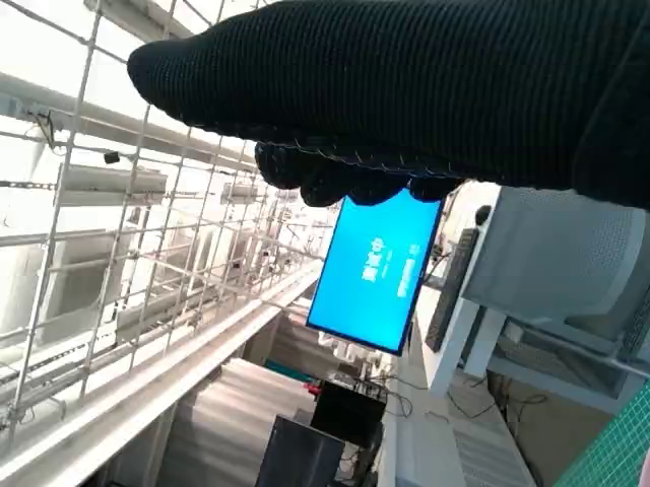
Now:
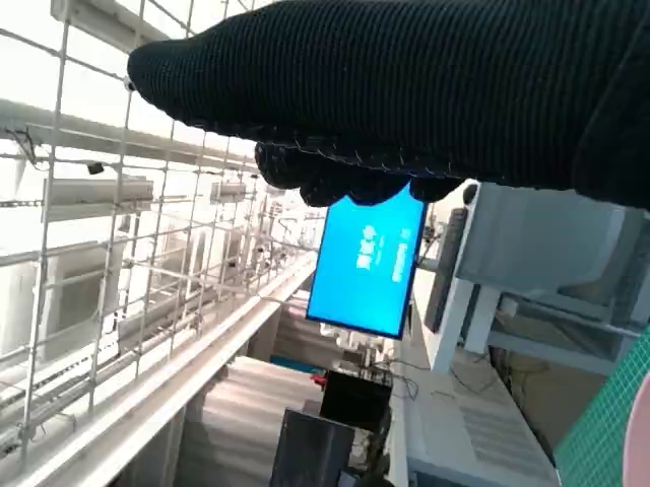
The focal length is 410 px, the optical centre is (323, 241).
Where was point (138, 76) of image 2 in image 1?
on the gripper
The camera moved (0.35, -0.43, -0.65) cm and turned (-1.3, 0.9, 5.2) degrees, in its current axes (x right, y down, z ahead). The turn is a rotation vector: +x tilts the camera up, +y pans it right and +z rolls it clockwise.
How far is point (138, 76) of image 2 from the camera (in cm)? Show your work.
Same point in image 1: it moves with the camera, so can't triangulate
Depth ≈ 7.5 cm
